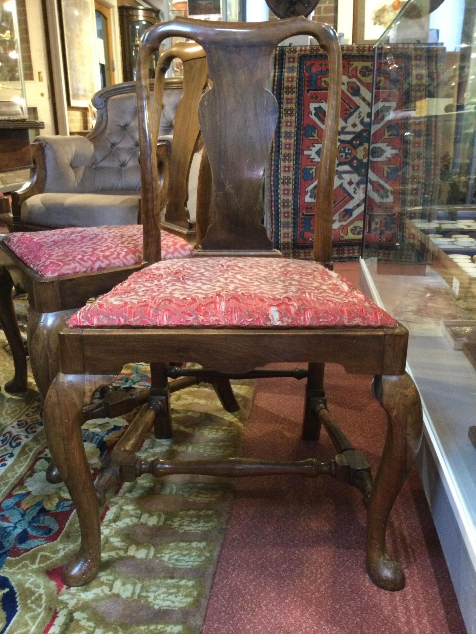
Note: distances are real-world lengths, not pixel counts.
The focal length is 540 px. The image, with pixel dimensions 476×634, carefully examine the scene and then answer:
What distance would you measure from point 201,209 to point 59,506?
79 cm

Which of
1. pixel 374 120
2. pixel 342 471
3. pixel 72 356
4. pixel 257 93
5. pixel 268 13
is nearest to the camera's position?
pixel 72 356

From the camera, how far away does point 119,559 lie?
3.25ft

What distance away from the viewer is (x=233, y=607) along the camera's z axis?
88 cm

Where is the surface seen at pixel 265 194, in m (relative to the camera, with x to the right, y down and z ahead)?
(0.16, -0.72, 3.17)

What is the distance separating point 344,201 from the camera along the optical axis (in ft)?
10.7

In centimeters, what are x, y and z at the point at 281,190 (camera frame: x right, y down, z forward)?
(25, -74, 316)

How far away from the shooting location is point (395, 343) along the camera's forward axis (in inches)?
31.9

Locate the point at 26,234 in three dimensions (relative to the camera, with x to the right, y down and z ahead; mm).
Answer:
(-550, -214, 1409)

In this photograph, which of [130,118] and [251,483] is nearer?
[251,483]

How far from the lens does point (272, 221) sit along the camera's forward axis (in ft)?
10.6

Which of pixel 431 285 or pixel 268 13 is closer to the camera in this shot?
pixel 431 285

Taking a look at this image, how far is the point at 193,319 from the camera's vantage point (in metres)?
0.82

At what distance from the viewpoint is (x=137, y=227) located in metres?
1.50

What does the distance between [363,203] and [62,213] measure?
1.74 m

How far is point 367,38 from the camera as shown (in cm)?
446

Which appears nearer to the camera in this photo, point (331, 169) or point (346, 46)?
point (331, 169)

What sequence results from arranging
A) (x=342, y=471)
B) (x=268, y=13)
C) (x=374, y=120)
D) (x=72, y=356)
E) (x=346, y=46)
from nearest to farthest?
(x=72, y=356) < (x=342, y=471) < (x=374, y=120) < (x=346, y=46) < (x=268, y=13)

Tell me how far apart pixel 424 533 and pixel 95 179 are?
283 centimetres

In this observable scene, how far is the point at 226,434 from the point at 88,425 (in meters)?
0.40

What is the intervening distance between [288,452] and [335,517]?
9.8 inches

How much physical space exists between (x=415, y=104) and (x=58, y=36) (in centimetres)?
599

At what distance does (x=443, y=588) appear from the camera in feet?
3.03
